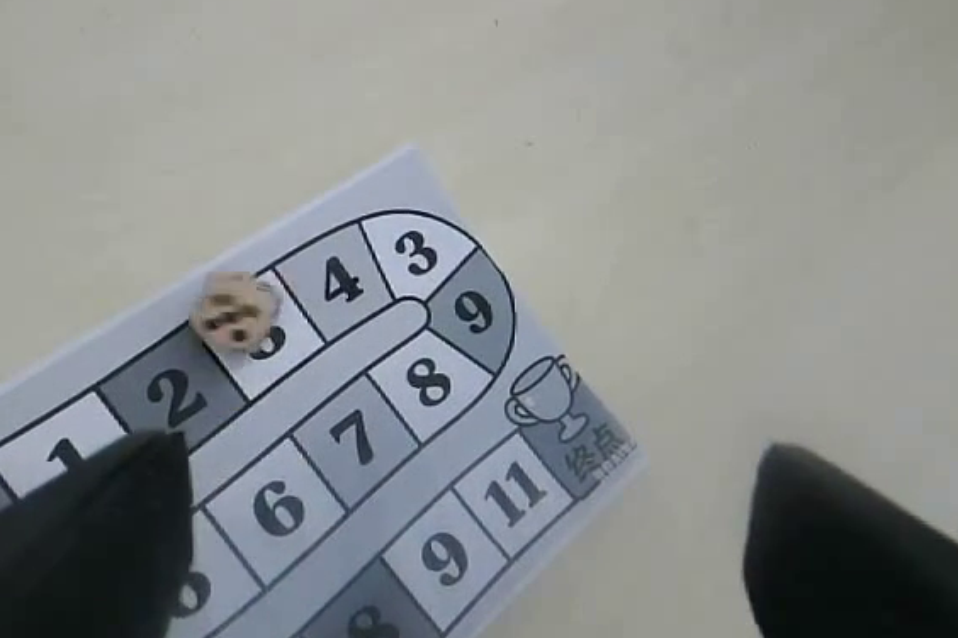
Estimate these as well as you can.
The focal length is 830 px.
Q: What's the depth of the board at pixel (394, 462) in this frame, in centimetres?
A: Around 38.9 cm
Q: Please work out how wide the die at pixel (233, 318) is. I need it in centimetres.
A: Around 3.3 cm
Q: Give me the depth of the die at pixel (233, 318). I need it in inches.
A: Around 14.8 in
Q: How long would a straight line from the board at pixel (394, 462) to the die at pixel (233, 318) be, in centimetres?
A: Around 9.9 cm
